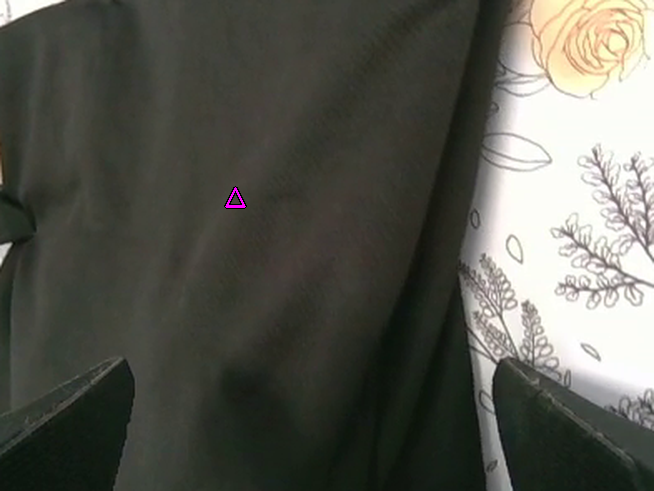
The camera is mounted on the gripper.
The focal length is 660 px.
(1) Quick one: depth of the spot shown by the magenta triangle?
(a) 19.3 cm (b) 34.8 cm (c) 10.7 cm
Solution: (a)
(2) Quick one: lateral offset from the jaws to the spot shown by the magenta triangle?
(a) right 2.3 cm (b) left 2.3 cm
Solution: (b)
